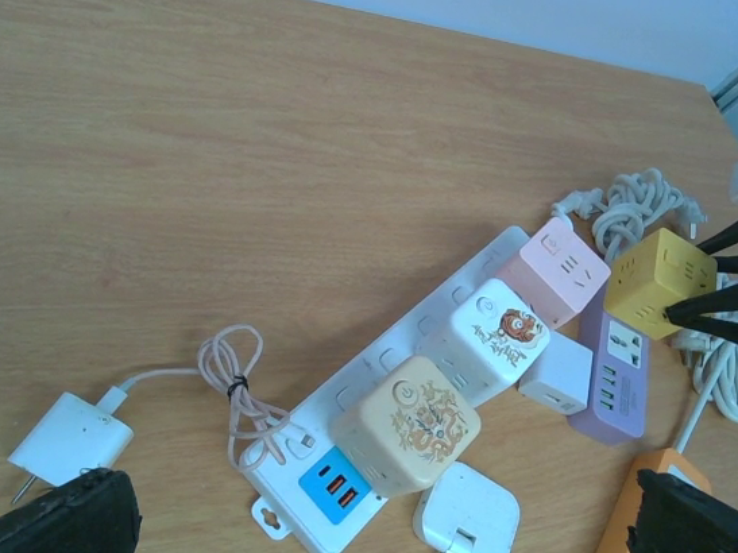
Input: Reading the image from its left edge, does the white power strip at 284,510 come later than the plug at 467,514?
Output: No
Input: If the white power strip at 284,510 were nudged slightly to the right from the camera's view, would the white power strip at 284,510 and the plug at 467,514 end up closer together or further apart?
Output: Closer together
